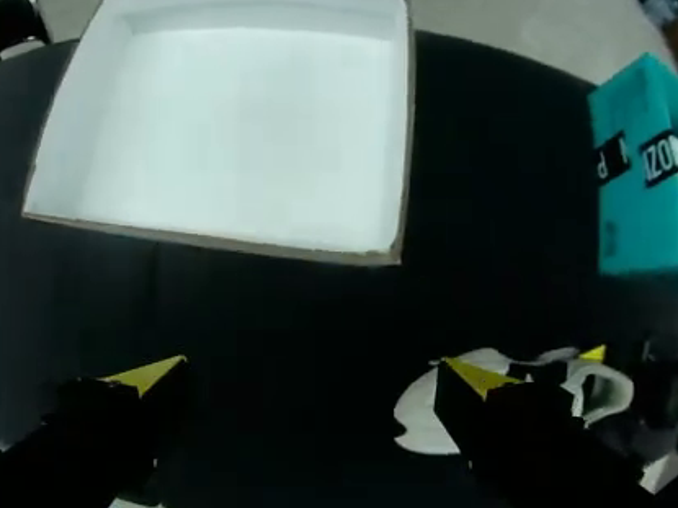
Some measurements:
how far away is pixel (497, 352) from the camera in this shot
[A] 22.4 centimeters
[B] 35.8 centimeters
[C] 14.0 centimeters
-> [B]
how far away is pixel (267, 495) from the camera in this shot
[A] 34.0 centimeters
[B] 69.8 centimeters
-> [A]
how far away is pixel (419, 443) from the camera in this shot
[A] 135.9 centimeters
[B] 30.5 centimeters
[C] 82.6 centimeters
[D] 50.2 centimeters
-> [B]
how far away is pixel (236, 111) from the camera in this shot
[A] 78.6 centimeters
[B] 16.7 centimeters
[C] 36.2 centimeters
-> [C]
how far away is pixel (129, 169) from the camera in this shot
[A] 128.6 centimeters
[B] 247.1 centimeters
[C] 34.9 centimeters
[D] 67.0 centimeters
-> [C]
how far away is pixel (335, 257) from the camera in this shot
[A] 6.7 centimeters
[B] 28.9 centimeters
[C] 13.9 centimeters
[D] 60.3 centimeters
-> [B]
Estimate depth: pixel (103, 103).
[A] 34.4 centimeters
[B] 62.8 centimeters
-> [A]
